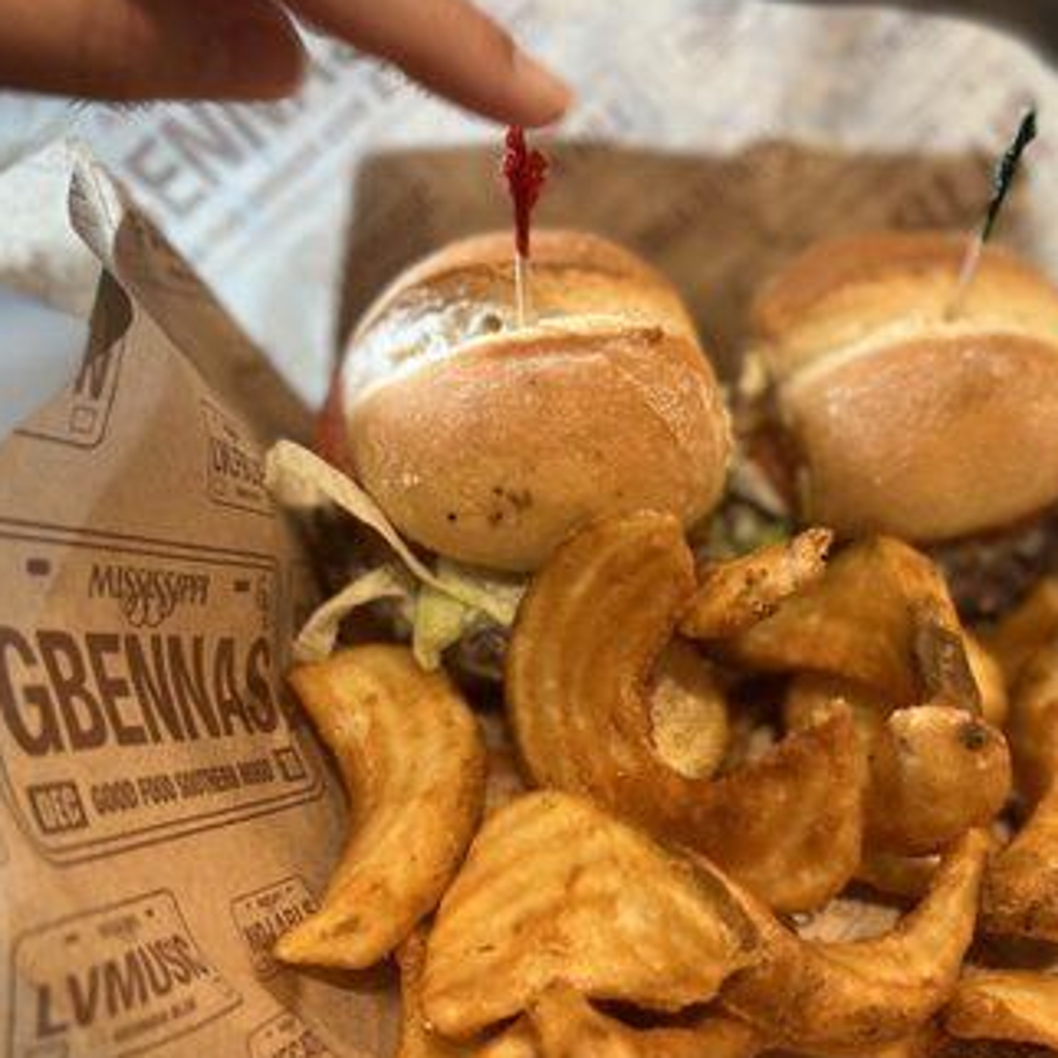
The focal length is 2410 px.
(1) So how far away from us is the slider sandwich seen at (517, 422) in this picture? (in cm)
Solution: 44.1 cm.
(2) Width of the slider sandwich seen at (517, 422) please. (in cm)
Solution: 7.1 cm.
(3) Report the depth value at the green frilled toothpick seen at (993, 208). (in cm)
Solution: 46.6 cm.
